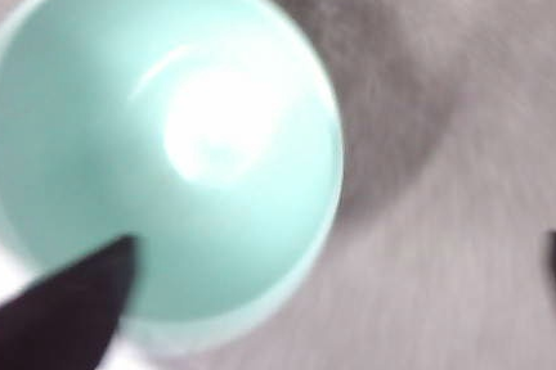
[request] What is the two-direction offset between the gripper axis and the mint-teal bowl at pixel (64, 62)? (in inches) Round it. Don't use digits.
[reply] left four inches / up one inch
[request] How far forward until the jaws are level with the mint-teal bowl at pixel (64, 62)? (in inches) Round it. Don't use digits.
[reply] three inches
